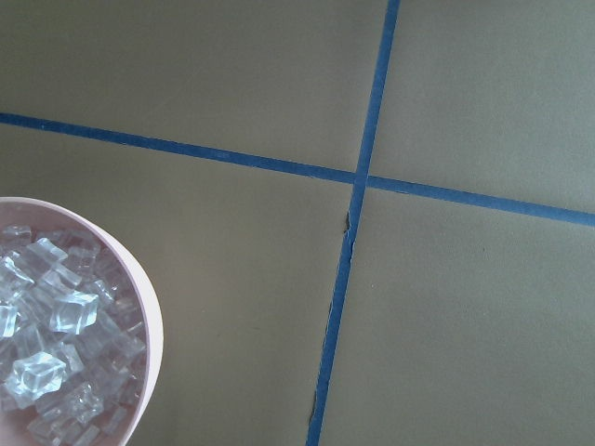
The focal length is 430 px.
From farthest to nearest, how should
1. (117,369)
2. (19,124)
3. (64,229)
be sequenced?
(19,124) > (64,229) > (117,369)

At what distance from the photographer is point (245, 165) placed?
37.4cm

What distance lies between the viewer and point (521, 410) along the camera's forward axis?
343mm

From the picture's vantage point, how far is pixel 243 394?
358 mm

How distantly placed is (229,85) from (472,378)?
12.64 inches

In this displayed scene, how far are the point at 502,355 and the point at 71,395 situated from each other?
0.331 meters

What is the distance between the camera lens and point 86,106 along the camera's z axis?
0.387 meters

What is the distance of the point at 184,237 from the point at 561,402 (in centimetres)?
33.7

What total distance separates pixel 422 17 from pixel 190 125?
0.735 feet

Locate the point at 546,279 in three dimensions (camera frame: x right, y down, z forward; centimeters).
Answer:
(20.2, 4.7, 35.0)

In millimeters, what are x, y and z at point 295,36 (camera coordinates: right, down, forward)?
(-3, -163, 380)

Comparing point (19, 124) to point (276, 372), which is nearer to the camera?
point (276, 372)

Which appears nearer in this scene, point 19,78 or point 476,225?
point 476,225

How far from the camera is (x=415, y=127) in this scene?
0.366m

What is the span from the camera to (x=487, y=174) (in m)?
0.360

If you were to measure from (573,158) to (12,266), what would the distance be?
0.444m

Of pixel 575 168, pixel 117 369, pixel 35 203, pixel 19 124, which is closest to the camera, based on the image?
pixel 35 203

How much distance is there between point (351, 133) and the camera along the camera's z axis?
0.370 m

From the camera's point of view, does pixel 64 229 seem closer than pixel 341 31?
Yes

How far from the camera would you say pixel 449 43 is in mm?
370

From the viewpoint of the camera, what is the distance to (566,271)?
349mm

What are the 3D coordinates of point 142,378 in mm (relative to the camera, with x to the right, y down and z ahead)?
(-111, 112, 306)

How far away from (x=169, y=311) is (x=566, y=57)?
1.316ft
